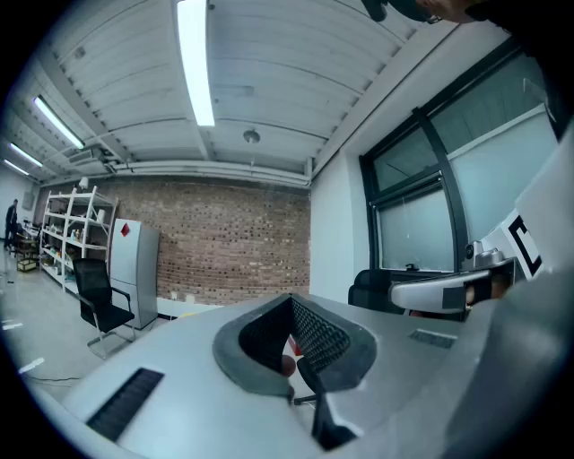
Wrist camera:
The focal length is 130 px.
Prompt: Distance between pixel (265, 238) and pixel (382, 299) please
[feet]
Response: ~6.0 feet

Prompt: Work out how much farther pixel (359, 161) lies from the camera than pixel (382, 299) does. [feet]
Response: ~2.7 feet

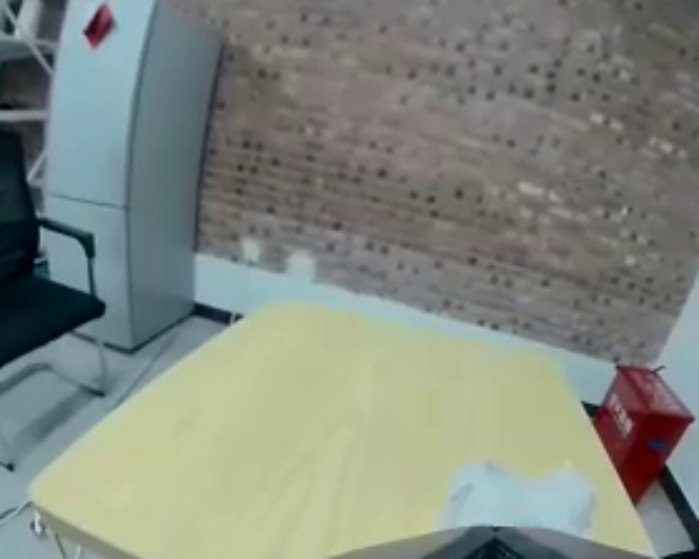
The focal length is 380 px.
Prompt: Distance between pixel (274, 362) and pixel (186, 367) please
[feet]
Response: ~0.4 feet

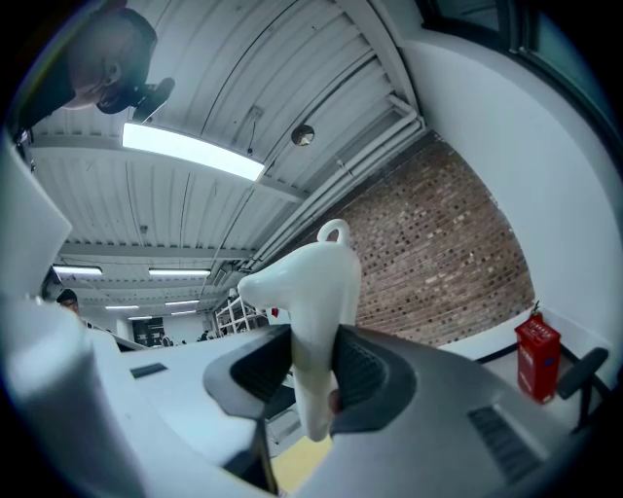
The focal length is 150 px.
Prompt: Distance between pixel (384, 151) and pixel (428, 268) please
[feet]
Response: ~4.3 feet

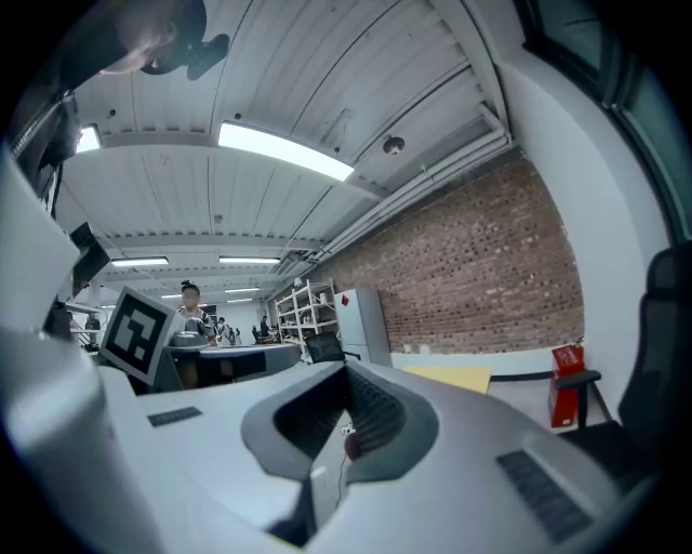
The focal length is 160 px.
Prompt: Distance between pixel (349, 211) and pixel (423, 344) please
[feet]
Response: ~7.9 feet

